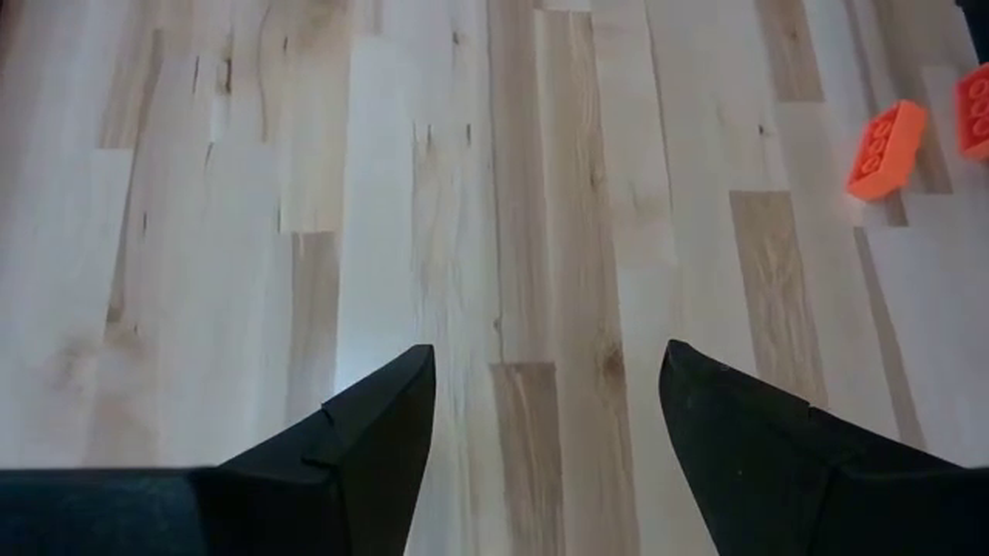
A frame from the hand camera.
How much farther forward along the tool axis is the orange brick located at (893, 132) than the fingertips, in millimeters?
Still 260 mm.
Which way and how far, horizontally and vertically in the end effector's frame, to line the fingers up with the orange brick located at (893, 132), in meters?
Shift 0.260 m to the right and 0.037 m up.
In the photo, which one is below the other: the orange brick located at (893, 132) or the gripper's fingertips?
In the photo, the gripper's fingertips are below the orange brick located at (893, 132).
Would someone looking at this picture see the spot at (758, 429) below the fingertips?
Yes.
